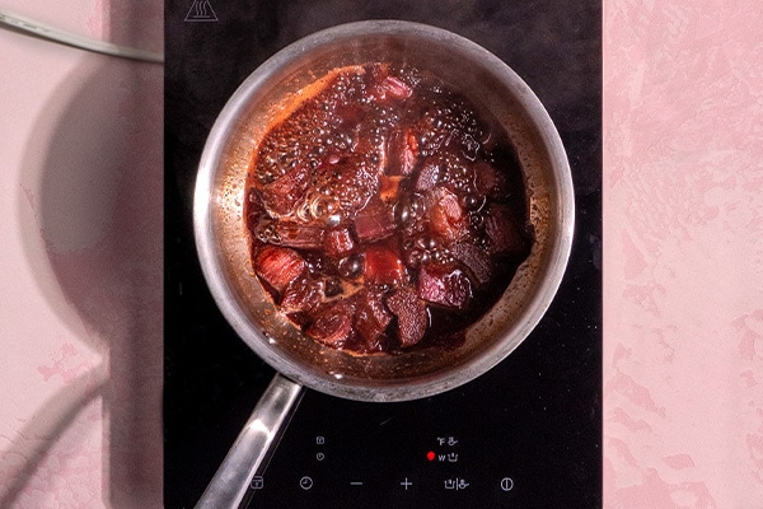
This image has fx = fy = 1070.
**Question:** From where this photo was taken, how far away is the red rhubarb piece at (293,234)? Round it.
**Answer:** It's roughly 65 cm from the lens.

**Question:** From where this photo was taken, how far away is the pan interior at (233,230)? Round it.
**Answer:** It's roughly 64 cm from the lens.

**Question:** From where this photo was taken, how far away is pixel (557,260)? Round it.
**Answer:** It's roughly 60 cm from the lens.

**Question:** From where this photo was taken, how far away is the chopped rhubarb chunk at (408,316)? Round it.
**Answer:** It's roughly 64 cm from the lens.

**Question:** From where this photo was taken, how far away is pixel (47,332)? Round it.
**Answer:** It's roughly 72 cm from the lens.

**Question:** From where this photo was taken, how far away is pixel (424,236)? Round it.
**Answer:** It's roughly 65 cm from the lens.

